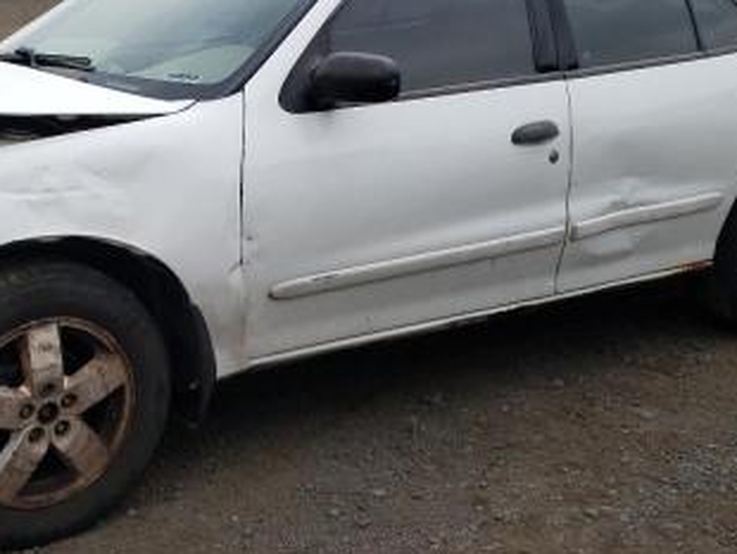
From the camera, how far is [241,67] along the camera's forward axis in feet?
11.5

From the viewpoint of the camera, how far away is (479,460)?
154 inches

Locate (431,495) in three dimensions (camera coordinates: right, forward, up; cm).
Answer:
(18, 366, -63)

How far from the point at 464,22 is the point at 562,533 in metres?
1.60

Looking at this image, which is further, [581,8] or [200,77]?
[581,8]

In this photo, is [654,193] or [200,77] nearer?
[200,77]

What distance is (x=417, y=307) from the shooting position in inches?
153

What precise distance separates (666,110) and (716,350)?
3.45ft

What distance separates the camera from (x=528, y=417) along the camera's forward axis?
4.25 m

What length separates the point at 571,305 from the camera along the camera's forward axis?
17.7 ft

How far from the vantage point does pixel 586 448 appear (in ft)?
13.3

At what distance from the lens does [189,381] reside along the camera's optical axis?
3501 millimetres

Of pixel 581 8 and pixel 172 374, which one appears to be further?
pixel 581 8

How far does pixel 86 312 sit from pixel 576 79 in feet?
6.23

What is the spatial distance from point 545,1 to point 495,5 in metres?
0.21

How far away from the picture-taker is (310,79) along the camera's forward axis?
3472mm

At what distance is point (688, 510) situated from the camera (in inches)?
145

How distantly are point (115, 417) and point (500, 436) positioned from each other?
1357 mm

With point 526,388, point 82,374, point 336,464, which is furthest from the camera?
point 526,388

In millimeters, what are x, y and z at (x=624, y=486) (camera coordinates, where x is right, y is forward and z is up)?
(744, 3793, -613)

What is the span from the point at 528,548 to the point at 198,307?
1.09 metres

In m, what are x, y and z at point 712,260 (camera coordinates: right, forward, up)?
(1.28, 4.84, 0.07)

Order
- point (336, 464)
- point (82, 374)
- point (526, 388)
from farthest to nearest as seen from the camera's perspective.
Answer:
point (526, 388), point (336, 464), point (82, 374)
